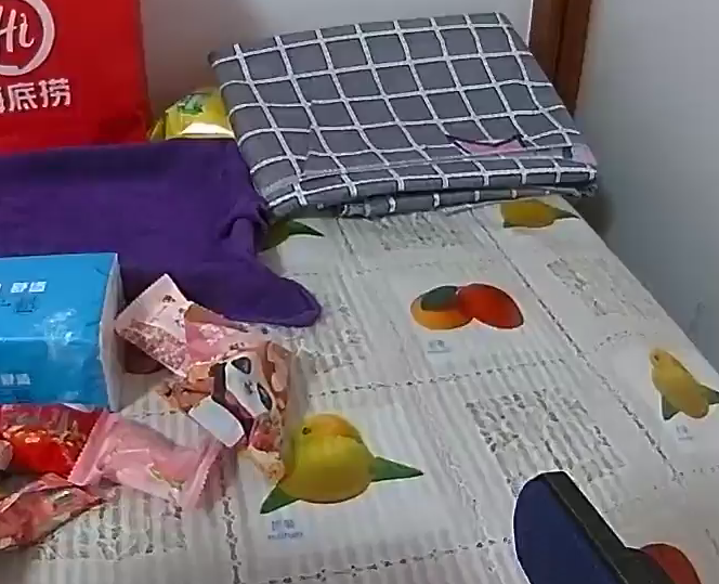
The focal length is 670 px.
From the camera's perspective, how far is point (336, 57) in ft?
2.105

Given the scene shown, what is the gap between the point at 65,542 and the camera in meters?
0.283

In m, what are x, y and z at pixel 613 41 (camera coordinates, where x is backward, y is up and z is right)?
(-0.670, 0.271, 0.293)

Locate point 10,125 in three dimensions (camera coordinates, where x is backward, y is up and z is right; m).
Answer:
(-0.536, 0.155, -0.315)

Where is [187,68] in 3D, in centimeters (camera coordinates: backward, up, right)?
(-66.6, 23.9, -17.7)

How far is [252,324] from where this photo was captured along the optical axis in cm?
43.2

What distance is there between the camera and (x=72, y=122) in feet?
1.806

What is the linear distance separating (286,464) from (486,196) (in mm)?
338

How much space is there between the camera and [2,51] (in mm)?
492

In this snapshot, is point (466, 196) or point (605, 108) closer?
point (466, 196)

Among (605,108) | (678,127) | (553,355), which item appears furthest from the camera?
(605,108)

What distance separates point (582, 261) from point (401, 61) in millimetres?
283

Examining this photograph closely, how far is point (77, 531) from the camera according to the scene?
28.9cm

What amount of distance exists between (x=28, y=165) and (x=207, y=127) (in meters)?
0.171

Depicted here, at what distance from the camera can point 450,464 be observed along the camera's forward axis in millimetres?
352

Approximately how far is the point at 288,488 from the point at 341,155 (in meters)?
0.324

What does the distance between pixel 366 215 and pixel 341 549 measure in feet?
1.026

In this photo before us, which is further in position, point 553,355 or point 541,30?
point 541,30

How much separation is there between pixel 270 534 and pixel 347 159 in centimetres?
34.6

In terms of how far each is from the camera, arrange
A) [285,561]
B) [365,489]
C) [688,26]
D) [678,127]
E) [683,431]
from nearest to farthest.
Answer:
[285,561] → [365,489] → [683,431] → [688,26] → [678,127]

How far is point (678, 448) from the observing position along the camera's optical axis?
361 mm

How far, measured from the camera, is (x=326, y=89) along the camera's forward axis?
24.66 inches

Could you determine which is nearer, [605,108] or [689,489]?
[689,489]
